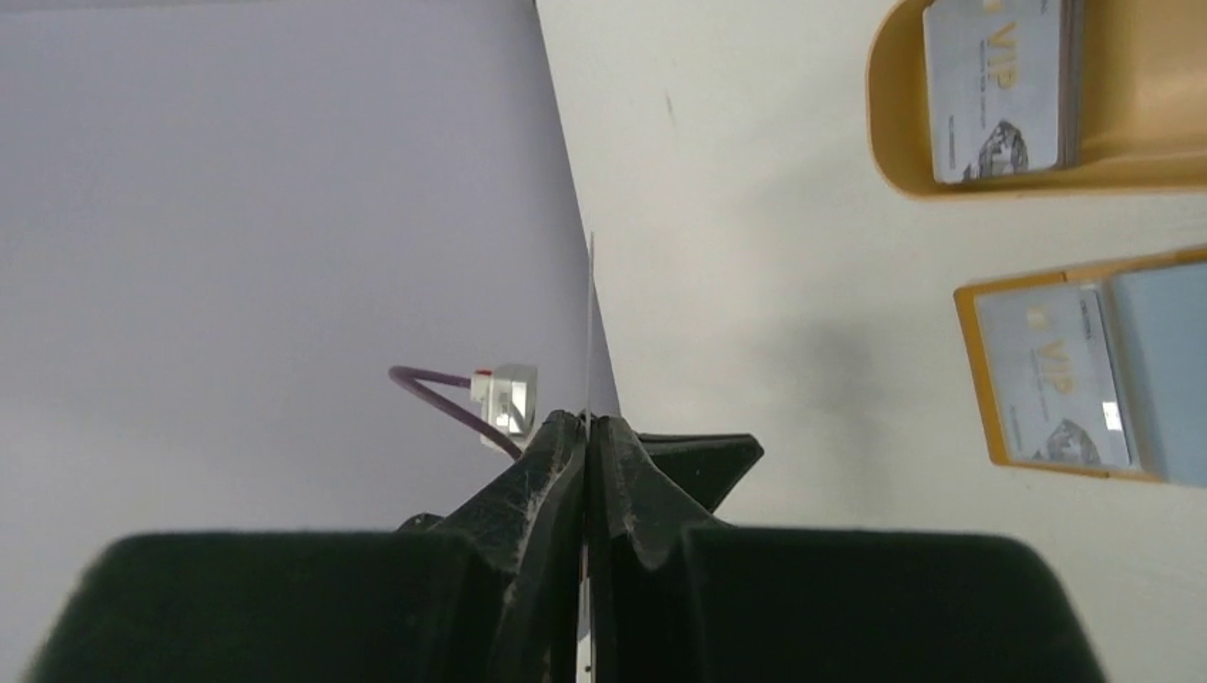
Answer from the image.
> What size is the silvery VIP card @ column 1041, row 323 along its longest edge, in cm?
9 cm.
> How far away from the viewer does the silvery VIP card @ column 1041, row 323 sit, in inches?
12 in.
